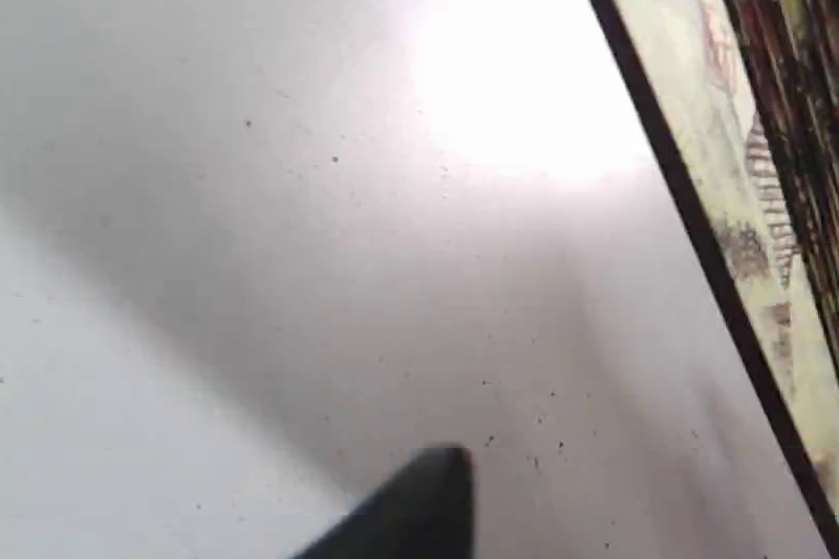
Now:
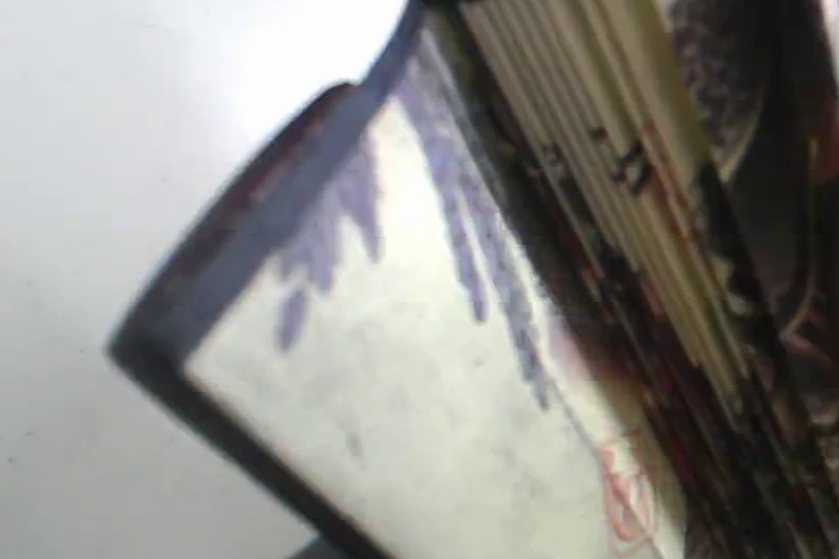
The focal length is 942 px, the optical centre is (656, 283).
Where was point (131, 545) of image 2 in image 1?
[164, 420]
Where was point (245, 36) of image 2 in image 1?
out of view
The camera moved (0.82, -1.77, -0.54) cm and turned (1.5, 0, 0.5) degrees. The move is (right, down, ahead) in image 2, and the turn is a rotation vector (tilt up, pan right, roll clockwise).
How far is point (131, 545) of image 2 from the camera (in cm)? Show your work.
Match in image 1: (164, 420)
Lens distortion: small
Without the rotation = (164, 420) rotated by (-1.5, 0, -0.5) degrees = (163, 450)
Shift in y = 450 − 545 = -95 px
Pixels from centre = 450 − 283 = 167 px
Depth = (focal length × move down − pixels from centre × move ahead) / shift = (942 × (-1.77) − 167 × (-0.54)) / (-95) = (-1667.34 − (-90.18)) / (-95) = -1577.16 / (-95) = 16.6 cm
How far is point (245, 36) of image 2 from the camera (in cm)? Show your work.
Match in image 1: out of view, so can't triangulate
Estimated depth ≈ 24.3 cm
